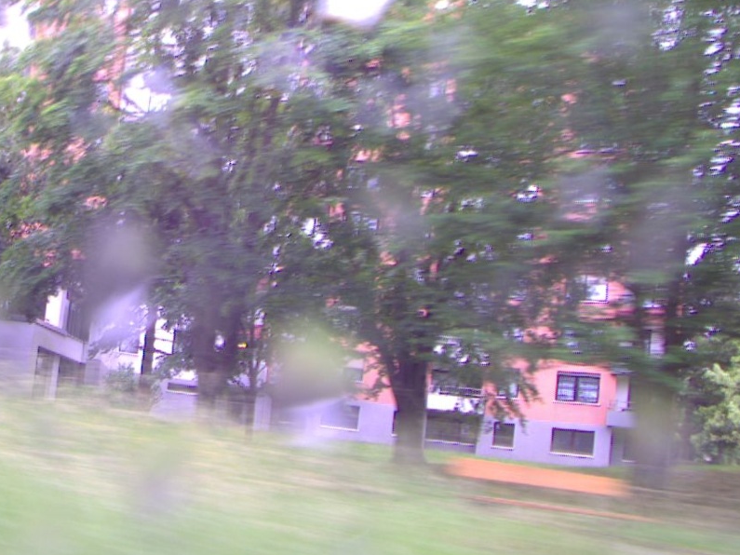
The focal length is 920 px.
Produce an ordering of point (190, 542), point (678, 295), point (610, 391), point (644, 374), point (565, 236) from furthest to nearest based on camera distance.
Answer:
point (610, 391)
point (678, 295)
point (644, 374)
point (565, 236)
point (190, 542)

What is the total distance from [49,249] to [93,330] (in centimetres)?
2376

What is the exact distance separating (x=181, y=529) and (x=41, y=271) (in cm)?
1882

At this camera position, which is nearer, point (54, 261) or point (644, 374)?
point (644, 374)

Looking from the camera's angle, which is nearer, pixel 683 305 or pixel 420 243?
pixel 683 305

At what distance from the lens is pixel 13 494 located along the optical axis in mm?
6052

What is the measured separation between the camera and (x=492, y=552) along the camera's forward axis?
16.5 feet

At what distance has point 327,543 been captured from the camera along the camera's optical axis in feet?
15.8

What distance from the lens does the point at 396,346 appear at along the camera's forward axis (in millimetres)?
25683

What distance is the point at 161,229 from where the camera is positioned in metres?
29.6

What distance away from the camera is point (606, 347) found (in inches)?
599

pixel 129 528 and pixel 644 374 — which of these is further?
pixel 644 374

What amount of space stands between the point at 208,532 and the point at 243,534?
219mm

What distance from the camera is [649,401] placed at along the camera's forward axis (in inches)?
731

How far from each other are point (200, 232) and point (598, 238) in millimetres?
10396

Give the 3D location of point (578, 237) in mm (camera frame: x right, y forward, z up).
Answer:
(3243, 16085, 549)

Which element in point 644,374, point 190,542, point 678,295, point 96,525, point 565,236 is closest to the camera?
point 190,542

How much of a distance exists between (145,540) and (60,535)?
0.69 m

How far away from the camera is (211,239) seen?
2322cm

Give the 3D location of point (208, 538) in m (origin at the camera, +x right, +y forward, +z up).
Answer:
(-0.98, 5.47, -1.54)

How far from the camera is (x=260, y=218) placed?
18907 mm

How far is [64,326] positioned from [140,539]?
1671 inches

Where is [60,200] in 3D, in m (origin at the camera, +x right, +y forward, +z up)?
(-6.66, 19.40, 1.66)
